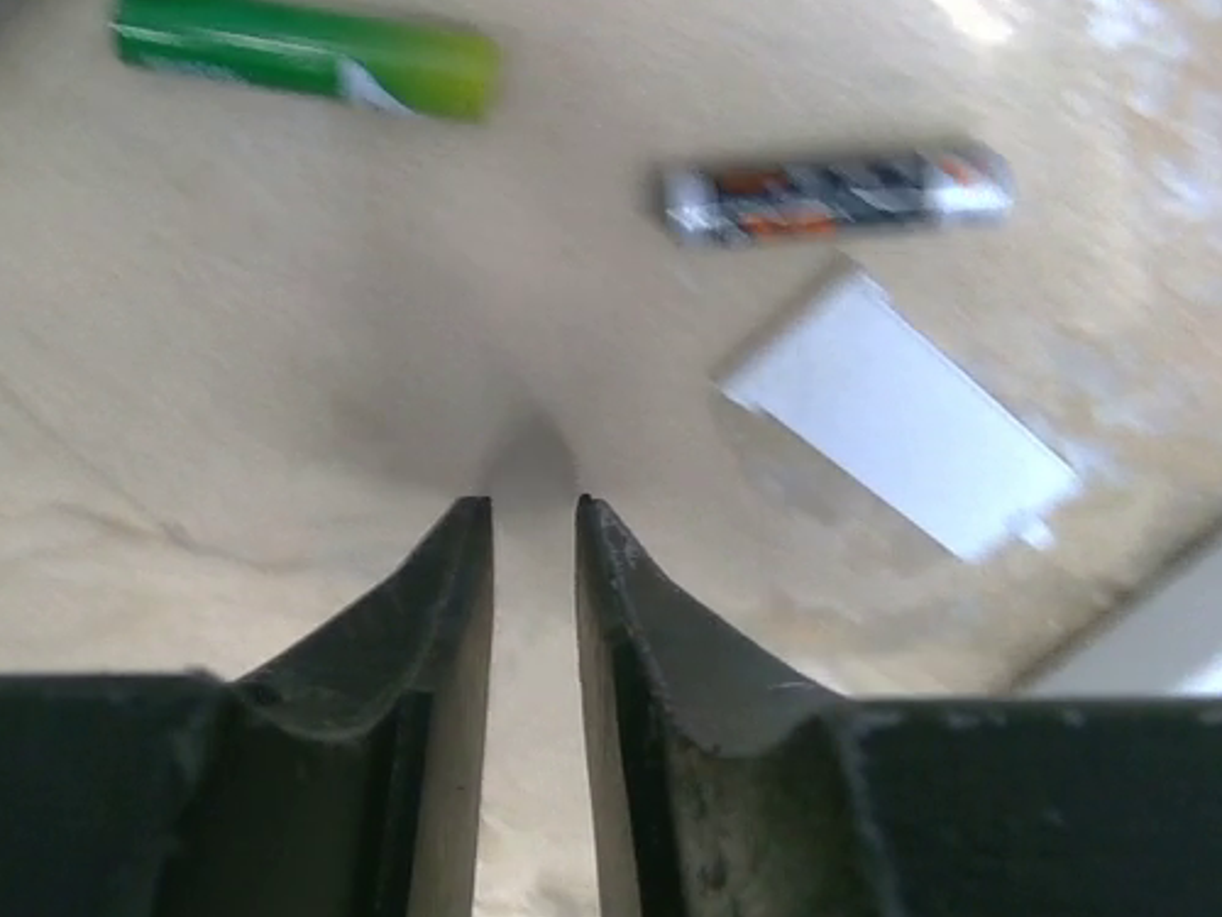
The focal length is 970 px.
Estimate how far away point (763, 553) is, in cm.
16.6
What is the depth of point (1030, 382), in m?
0.148
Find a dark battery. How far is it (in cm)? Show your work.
Pixel: (922, 187)
Edges: (663, 211), (1012, 182)
Size in pixels = √((1012 − 663)² + (211 − 182)²) = 350 px
Physical size ≈ 4.8 cm
Depth = focal length × physical size ÷ size in pixels = 970 × 4.8 ÷ 350 = 13.3 cm
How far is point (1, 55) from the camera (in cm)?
11.5
